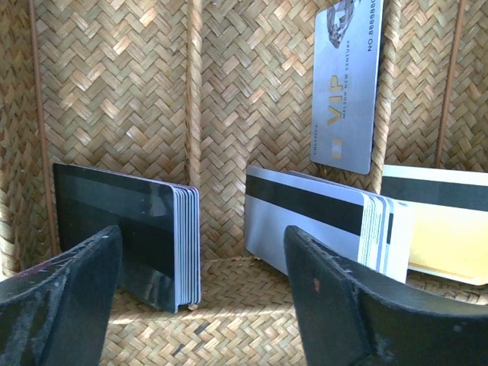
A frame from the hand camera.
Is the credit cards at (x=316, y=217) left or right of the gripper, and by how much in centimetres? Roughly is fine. right 5
